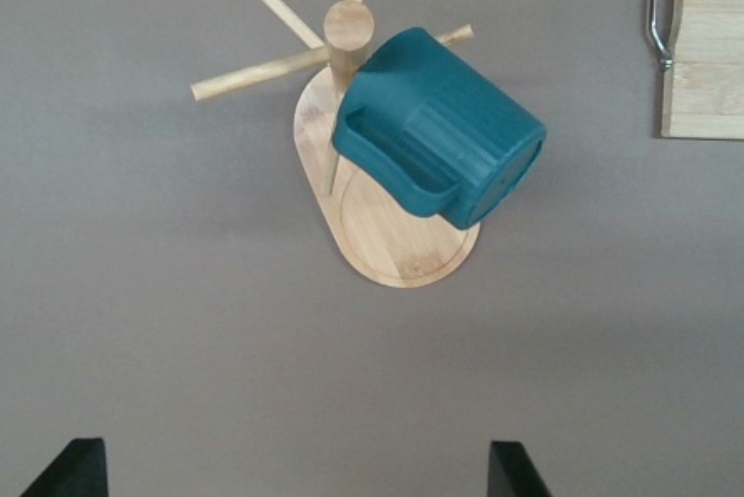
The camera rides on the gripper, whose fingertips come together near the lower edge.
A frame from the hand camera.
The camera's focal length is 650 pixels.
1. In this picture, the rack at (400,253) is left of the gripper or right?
Right for the rack at (400,253).
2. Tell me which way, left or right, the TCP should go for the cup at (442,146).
I'm going with right.
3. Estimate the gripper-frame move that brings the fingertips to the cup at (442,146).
Shift 65 mm to the right, 93 mm up and 185 mm forward.
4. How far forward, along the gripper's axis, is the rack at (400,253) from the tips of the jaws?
436 mm more.
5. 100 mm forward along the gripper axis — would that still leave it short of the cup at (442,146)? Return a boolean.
True
